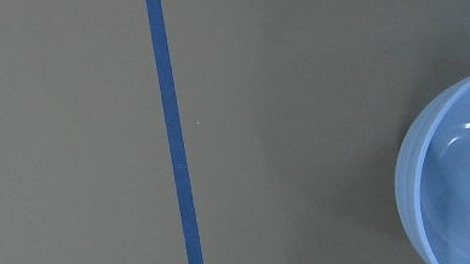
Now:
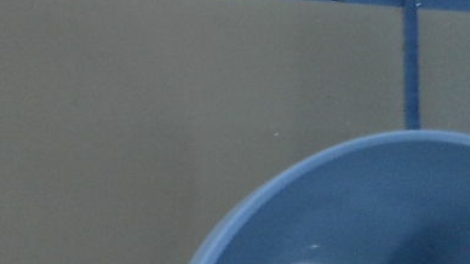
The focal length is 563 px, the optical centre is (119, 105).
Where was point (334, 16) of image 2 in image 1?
out of view
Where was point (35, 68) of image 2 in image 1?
out of view
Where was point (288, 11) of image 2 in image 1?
out of view
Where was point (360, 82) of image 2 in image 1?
out of view
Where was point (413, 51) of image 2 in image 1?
out of view
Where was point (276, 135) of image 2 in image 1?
out of view
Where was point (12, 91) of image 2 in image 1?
[415, 14]
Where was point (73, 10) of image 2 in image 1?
out of view
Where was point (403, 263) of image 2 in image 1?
out of view
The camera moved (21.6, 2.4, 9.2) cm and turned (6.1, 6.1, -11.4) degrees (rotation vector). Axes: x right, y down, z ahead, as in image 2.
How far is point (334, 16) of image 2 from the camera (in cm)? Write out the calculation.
Same point in image 1: out of view, so can't triangulate
Estimated depth ≈ 32.9 cm
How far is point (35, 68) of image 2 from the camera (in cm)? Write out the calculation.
Same point in image 1: out of view, so can't triangulate
Estimated depth ≈ 30.4 cm
